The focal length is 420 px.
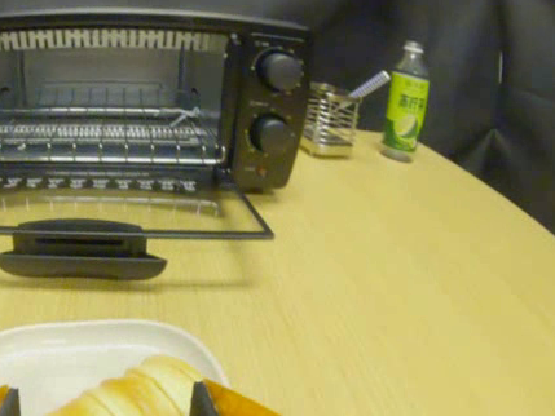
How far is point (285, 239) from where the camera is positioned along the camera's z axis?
363 mm

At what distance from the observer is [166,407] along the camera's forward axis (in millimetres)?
137

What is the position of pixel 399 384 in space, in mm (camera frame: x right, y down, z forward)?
(86, 117, 229)

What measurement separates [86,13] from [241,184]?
22.5cm

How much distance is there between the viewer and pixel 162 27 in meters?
0.300

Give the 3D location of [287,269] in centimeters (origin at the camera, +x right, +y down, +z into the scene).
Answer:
(0.9, 5.3, 32.1)

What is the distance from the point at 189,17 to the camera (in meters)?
0.299

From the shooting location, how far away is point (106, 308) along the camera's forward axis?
231mm

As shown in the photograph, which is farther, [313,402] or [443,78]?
[443,78]

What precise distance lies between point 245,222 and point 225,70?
15.5 cm

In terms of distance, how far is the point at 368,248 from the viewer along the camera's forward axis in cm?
37.4

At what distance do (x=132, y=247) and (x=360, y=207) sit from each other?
0.895ft

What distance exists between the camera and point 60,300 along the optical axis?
0.738 ft

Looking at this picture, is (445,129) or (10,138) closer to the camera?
(10,138)

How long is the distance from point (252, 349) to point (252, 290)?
64mm

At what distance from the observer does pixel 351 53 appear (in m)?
0.820

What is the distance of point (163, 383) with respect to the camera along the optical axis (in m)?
0.145

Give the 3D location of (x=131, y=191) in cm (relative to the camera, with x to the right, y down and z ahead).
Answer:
(-13.5, -1.8, 37.0)

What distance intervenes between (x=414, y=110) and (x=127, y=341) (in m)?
0.550

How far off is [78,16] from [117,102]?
250 millimetres

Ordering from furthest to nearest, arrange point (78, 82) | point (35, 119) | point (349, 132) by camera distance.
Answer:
point (349, 132)
point (78, 82)
point (35, 119)

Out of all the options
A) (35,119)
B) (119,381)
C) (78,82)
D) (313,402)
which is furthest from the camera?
(78,82)
